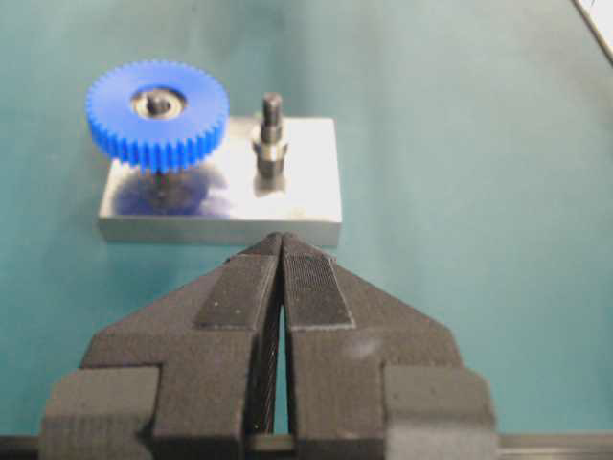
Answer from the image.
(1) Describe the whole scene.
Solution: A dark gripper with its fingers together points toward a silvery metal block on a teal surface. The block has two upright posts: the left one carries a blue toothed gear, and the right one is bare.
(2) Give me the depth of the shaft seen at column 159, row 99.
Solution: 36.8 cm
(3) Work out how far the spot at column 491, row 179 is from the camera's viewpoint.
Solution: 44.9 cm
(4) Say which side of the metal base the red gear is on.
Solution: The gear is blue, and it's on the left.
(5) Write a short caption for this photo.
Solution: Gripper facing a gear on a two-post base
(6) How far is the spot at column 535, row 320 to the shaft seen at column 159, row 99?
Solution: 26.4 cm
